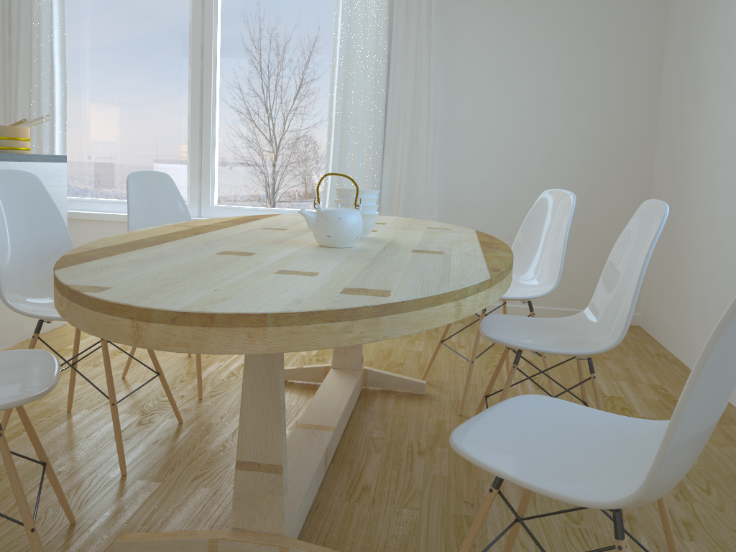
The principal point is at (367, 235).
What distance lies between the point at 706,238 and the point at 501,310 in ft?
4.81

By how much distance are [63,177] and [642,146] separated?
3494 millimetres

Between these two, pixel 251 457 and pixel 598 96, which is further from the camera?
pixel 598 96

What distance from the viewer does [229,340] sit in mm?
985

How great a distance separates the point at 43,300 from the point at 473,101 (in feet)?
9.67

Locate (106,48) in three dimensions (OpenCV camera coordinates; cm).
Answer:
(-189, -135, 459)

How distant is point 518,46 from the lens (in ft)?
13.5

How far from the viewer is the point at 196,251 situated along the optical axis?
162 cm

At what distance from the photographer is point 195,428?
7.48 ft

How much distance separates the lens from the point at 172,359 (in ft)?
10.0

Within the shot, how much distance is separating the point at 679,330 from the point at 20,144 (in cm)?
362

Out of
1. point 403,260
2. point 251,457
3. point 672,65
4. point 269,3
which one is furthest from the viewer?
point 269,3

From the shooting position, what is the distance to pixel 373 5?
4.14 meters

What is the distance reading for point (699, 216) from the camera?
3267 millimetres

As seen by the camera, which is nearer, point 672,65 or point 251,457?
point 251,457

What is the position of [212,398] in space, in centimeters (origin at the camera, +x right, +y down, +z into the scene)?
(-63, 66, 258)

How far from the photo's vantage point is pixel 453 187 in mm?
4266

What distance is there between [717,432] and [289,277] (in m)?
2.02

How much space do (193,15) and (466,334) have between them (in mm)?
2868

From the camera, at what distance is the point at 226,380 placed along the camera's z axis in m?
2.80

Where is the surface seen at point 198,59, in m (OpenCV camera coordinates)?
(-1.20, -1.24, 4.48)

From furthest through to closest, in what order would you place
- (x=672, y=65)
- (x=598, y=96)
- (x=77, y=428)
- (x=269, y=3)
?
(x=269, y=3), (x=598, y=96), (x=672, y=65), (x=77, y=428)

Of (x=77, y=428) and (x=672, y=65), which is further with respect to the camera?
(x=672, y=65)
